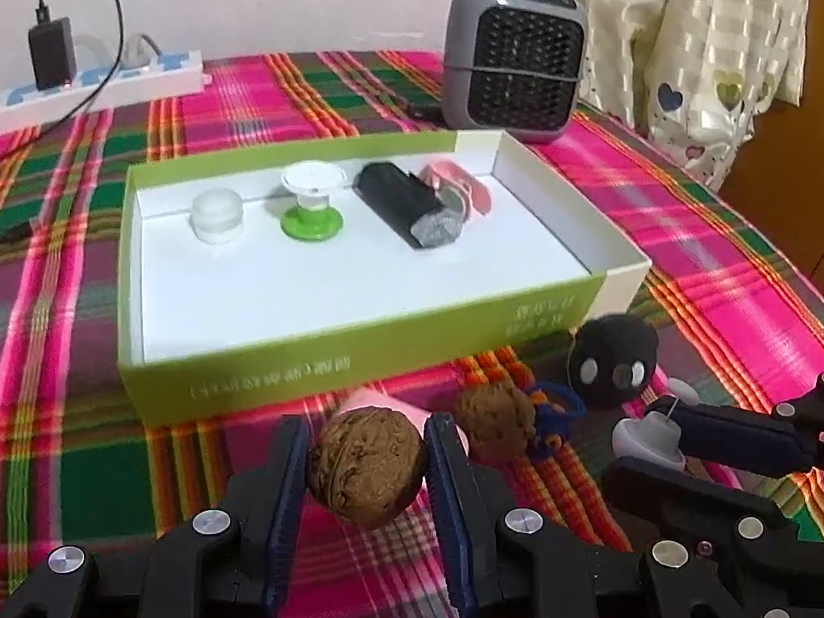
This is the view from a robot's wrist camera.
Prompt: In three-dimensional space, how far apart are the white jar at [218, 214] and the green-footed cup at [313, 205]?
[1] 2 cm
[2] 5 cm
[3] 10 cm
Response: 2

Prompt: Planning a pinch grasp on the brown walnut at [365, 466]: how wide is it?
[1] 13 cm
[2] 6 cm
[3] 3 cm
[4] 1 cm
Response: 3

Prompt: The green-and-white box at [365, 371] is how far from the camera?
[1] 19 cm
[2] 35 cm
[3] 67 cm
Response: 1

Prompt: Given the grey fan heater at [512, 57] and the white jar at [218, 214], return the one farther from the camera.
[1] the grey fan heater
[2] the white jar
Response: 1

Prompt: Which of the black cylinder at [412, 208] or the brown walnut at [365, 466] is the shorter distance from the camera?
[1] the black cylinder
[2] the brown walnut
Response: 2

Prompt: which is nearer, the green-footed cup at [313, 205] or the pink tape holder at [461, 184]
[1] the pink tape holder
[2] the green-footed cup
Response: 2

